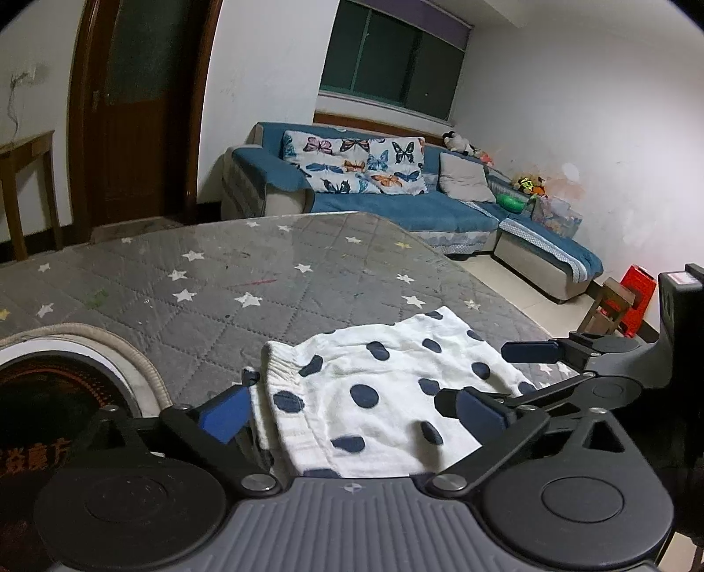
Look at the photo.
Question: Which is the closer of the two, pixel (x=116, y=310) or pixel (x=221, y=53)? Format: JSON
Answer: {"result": "pixel (x=116, y=310)"}

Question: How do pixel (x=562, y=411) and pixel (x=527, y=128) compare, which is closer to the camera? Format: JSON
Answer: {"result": "pixel (x=562, y=411)"}

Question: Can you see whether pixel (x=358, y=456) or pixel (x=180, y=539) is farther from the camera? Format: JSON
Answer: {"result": "pixel (x=358, y=456)"}

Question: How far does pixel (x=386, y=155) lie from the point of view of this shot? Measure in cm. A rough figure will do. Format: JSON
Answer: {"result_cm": 218}

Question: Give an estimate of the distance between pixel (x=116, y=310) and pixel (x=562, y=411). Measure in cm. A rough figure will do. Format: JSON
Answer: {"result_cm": 38}

